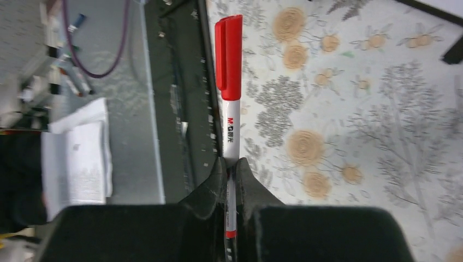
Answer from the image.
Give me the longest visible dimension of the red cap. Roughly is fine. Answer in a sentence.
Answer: Measured end to end, the red cap is approximately 4 cm.
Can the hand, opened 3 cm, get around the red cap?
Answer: Yes.
